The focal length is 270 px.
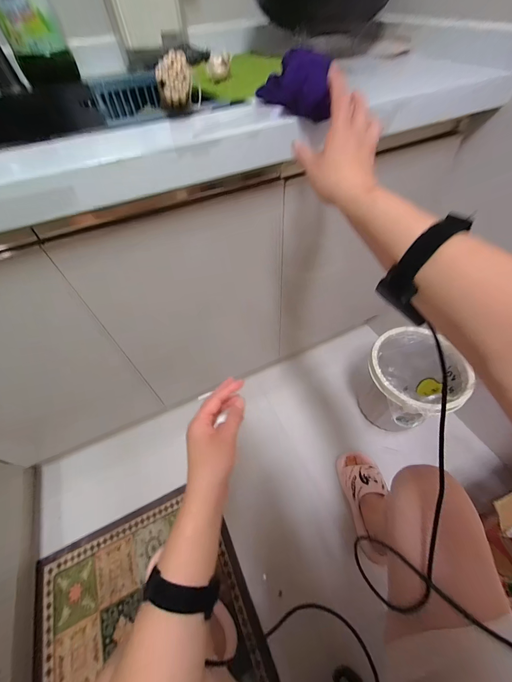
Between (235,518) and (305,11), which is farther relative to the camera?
(235,518)

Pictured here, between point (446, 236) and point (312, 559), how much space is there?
2.701 ft

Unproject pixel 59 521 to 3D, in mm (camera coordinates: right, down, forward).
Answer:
(-596, 549, 812)

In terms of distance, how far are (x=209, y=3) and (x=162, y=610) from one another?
119.8 centimetres

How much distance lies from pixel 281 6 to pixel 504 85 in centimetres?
49.3

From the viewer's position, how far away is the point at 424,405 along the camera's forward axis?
0.67 m

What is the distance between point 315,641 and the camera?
625mm

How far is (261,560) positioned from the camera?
0.71 metres

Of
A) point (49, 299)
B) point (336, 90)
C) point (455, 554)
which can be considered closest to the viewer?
point (336, 90)

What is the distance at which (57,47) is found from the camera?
1.864 feet

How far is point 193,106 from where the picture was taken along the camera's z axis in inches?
16.31

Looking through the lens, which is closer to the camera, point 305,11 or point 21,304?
point 305,11

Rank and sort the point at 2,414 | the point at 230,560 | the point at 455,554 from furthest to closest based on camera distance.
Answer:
the point at 2,414 → the point at 230,560 → the point at 455,554

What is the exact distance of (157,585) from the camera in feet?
0.85

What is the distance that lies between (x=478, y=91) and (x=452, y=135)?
0.08m

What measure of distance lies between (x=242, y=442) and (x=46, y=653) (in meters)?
0.66

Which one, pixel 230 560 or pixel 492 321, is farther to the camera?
pixel 230 560

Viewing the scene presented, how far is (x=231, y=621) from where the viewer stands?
0.63 m

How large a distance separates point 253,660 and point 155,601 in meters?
0.60

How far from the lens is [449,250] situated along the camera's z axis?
0.22 m

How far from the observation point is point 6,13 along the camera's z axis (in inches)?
20.08

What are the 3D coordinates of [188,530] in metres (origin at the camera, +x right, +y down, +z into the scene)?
(-0.071, 0.200, 0.281)

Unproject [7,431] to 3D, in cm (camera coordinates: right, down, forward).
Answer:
(-99.3, 36.3, 106.6)
